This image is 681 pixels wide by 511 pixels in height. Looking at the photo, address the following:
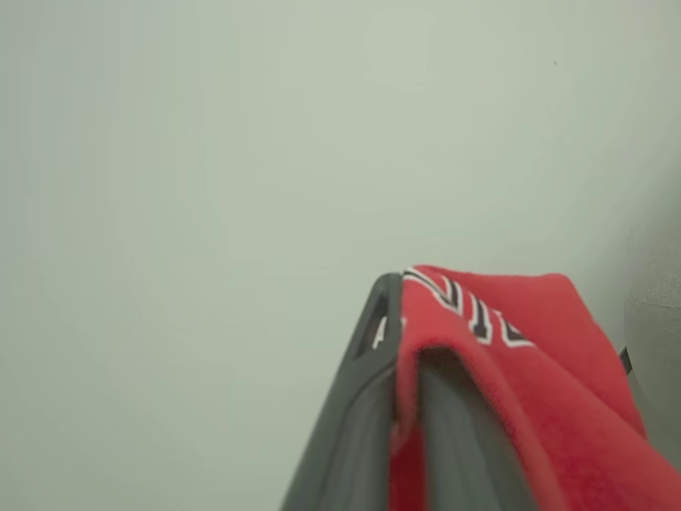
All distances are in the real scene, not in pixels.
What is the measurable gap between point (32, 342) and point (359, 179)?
0.47m

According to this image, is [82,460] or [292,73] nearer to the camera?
[82,460]

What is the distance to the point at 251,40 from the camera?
67.6 cm

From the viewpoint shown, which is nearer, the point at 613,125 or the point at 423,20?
the point at 423,20

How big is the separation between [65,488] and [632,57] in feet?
3.98

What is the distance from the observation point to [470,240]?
0.78 m

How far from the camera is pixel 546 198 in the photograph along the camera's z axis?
0.83 meters

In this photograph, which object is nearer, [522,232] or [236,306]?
[236,306]

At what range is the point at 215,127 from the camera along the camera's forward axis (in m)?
0.66

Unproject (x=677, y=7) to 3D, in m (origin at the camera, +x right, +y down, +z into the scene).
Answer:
(0.757, -0.567, 0.920)

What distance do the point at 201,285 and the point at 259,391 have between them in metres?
0.17

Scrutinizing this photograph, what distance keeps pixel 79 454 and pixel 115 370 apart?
109 millimetres

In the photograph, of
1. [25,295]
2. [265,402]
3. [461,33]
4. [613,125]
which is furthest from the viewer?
[613,125]

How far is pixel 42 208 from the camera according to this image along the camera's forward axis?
606mm

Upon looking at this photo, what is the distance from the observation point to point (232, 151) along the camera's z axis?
670mm

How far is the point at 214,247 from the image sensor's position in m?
0.66

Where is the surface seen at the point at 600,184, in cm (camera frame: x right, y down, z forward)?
(52.3, -14.4, 86.3)

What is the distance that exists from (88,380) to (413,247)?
0.48m

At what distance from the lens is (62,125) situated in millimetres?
612

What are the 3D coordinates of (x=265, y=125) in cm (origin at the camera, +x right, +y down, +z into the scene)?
(-10.5, -18.6, 68.2)

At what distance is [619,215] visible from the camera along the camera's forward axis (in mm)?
883

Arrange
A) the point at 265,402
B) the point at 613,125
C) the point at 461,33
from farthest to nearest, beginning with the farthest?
the point at 613,125 > the point at 461,33 > the point at 265,402

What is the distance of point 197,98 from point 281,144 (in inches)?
4.87
